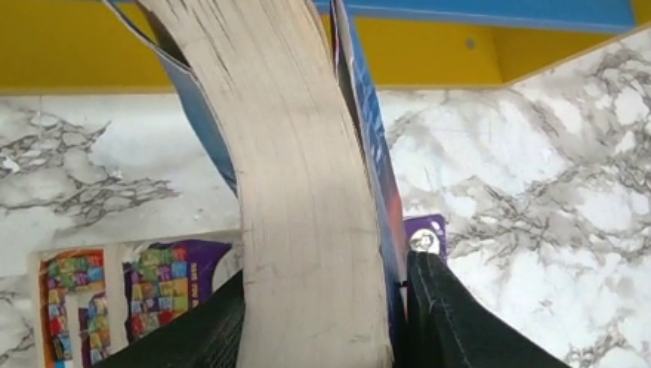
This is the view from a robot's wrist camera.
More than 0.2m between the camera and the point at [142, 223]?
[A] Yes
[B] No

A

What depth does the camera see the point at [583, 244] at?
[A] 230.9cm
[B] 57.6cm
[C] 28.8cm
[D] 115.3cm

B

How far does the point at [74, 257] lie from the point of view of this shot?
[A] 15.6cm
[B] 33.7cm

B

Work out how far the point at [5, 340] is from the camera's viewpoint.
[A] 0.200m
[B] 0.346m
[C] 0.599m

B

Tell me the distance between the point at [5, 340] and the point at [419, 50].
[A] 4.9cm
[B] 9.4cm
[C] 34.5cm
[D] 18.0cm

C

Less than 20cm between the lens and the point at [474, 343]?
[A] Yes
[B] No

A

